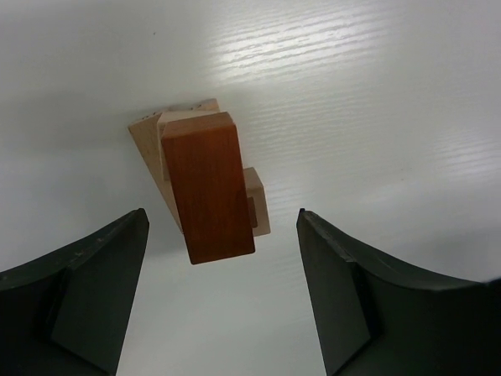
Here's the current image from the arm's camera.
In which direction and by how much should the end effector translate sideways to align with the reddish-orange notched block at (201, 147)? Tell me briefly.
Looks like 0.7cm to the left.
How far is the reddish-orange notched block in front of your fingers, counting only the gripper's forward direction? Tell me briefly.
Something like 1.1cm.
